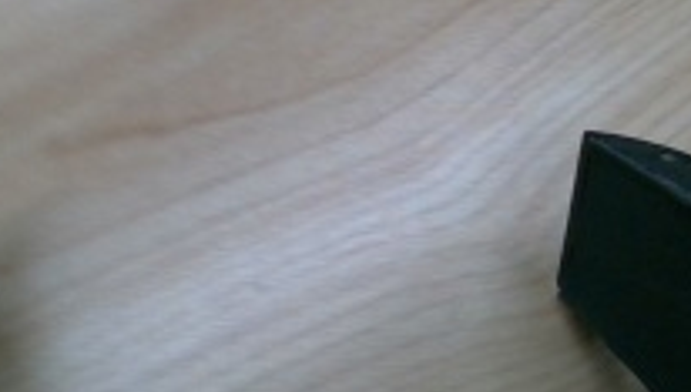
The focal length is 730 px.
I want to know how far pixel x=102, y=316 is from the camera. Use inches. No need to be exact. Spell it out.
Four inches

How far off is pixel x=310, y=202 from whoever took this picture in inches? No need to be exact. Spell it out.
Four inches

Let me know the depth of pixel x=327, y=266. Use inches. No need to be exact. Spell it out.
Four inches

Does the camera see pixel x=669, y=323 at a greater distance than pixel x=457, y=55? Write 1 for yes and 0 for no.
0

